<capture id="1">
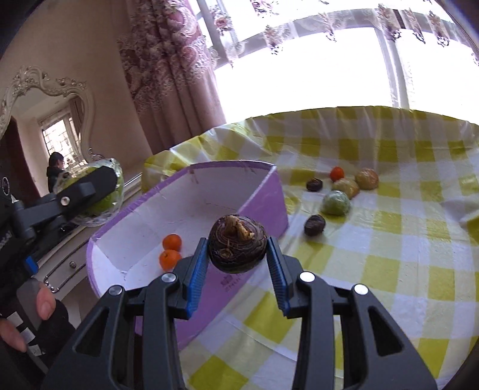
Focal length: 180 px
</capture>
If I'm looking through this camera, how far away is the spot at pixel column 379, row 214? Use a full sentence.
In camera coordinates, the spot at pixel column 379, row 214 has a depth of 10.8 inches.
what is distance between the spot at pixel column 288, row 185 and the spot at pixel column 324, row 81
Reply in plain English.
Straight-line distance, the spot at pixel column 288, row 185 to the spot at pixel column 324, row 81: 14.1 inches.
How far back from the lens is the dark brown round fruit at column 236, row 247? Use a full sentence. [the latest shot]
The estimated depth of the dark brown round fruit at column 236, row 247 from the camera is 4.1 inches.
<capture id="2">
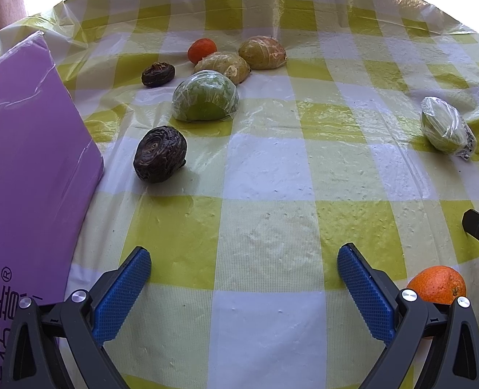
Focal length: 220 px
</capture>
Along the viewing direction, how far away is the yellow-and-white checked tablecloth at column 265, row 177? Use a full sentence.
The yellow-and-white checked tablecloth at column 265, row 177 lies at roughly 5.8 inches from the camera.
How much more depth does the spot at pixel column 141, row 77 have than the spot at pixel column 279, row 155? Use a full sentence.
Depth-wise, the spot at pixel column 141, row 77 exceeds the spot at pixel column 279, row 155 by 2.4 inches.
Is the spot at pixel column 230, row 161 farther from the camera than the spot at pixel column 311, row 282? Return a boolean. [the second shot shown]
true
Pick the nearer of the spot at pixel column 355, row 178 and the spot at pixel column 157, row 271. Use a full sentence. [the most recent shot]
The nearer to the camera, of the spot at pixel column 355, row 178 and the spot at pixel column 157, row 271, is the spot at pixel column 157, row 271.
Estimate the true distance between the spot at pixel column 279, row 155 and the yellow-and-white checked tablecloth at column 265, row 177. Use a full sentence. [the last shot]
The spot at pixel column 279, row 155 and the yellow-and-white checked tablecloth at column 265, row 177 sit about 1.0 inches from each other.
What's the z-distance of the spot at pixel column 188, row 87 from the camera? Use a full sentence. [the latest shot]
The scene depth at the spot at pixel column 188, row 87 is 6.5 inches.
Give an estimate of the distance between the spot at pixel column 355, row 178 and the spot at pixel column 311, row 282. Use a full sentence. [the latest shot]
distance from the spot at pixel column 355, row 178 to the spot at pixel column 311, row 282 is roughly 3.2 inches
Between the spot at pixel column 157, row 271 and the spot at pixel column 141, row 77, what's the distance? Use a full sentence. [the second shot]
The distance from the spot at pixel column 157, row 271 to the spot at pixel column 141, row 77 is 8.6 inches.
